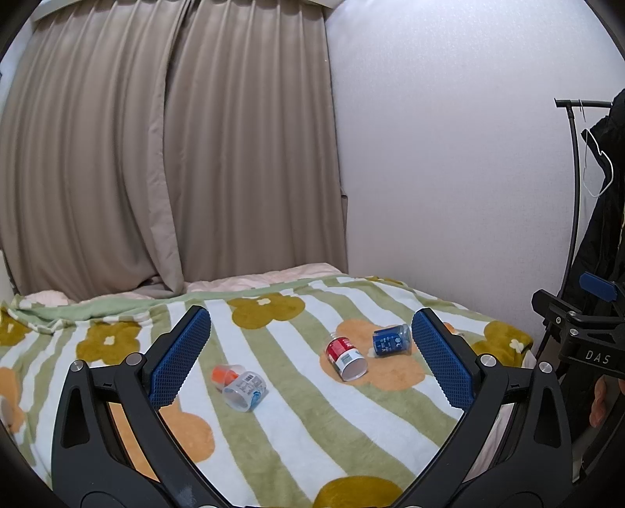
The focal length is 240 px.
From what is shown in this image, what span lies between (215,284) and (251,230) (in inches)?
12.55

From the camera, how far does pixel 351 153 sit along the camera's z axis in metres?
1.202

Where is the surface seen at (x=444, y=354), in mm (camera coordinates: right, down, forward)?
(50, 42, 75)

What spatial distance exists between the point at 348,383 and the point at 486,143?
80.3cm

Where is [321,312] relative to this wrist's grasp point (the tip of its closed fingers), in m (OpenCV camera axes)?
(0.024, 0.170, 0.566)

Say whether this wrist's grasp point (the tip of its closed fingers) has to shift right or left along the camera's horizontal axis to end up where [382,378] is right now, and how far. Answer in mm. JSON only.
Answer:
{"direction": "right", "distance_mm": 143}

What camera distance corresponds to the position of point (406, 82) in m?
0.794

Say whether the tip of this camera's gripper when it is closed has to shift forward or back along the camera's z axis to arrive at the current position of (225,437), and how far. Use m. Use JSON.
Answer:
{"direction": "forward", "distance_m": 0.156}

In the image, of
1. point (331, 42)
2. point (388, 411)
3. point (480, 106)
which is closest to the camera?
point (388, 411)

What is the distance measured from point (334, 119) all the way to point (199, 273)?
111.3cm

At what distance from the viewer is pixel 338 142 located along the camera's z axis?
50.52 inches

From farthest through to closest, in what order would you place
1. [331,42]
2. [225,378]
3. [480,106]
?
1. [331,42]
2. [480,106]
3. [225,378]

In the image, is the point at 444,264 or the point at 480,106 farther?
the point at 444,264

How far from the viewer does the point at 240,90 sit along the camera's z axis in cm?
95.0

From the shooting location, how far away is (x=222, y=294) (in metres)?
0.892

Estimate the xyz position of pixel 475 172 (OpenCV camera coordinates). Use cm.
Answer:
(54.9, -23.8, 65.4)

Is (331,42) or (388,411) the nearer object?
(388,411)

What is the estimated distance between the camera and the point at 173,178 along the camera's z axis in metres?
0.934

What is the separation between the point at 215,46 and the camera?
80.4cm

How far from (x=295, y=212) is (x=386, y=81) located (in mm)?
816

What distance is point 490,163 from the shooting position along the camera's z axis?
595 mm

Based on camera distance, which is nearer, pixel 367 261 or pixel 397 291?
pixel 397 291

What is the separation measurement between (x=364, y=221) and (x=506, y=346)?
3.001 ft

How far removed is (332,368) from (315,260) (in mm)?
899

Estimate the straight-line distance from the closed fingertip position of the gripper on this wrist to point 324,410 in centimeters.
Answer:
35.3

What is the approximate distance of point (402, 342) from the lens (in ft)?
1.569

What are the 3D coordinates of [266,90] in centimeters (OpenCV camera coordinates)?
(-23.8, -77.3, 102.4)
